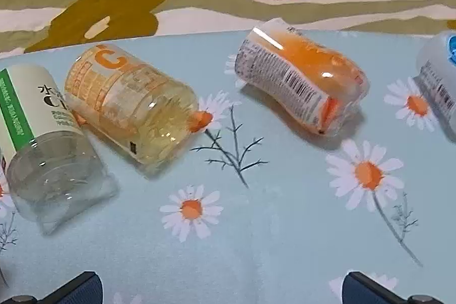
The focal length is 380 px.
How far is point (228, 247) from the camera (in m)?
0.240
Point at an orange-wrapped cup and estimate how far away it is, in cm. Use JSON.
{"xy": [302, 78], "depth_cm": 24.0}
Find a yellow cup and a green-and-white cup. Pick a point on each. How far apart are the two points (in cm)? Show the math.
Yellow cup: pixel (128, 104), depth ≈ 22.8 cm
Green-and-white cup: pixel (38, 139), depth ≈ 20.7 cm
Gap in the image plane ≈ 5.8 cm
Depth gap = 22.8 − 20.7 = 2.1 cm
Total distance = √(gap in the image plane² + depth gap²) = √(5.8² + 2.1²) = 6.2 cm
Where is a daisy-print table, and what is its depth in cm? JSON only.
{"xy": [264, 230], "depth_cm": 24.5}
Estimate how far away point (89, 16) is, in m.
0.604
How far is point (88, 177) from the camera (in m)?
0.246
